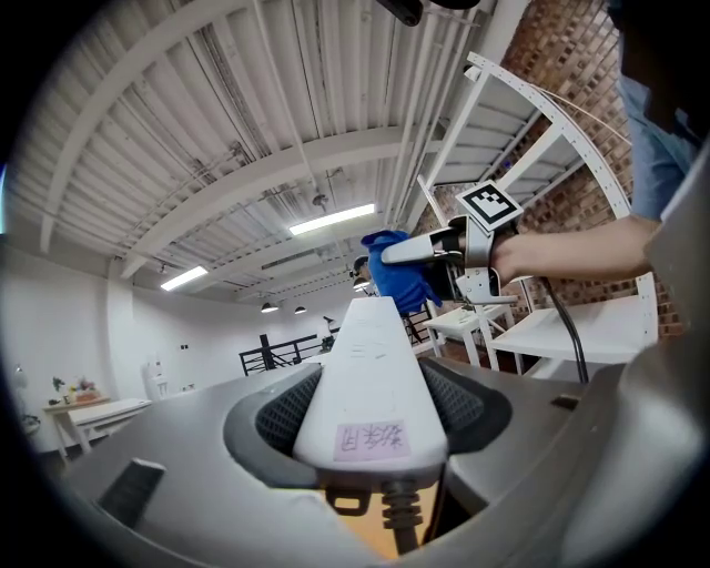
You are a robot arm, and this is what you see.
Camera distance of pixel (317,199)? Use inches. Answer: 69.7 inches
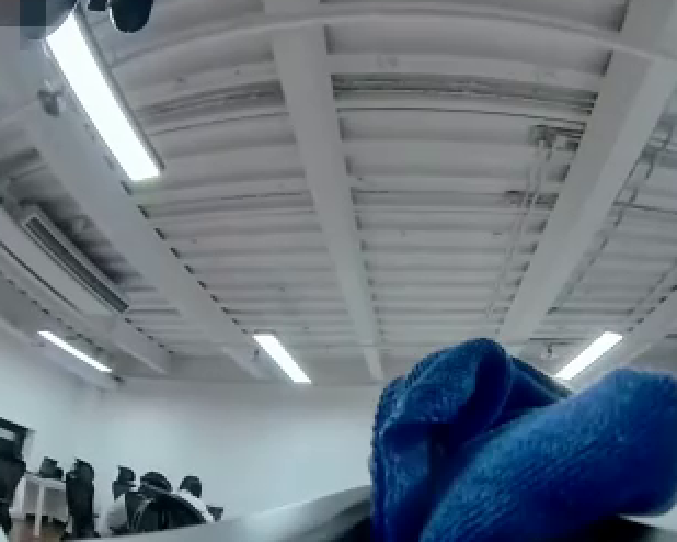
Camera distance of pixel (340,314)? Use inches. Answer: 134.7 inches
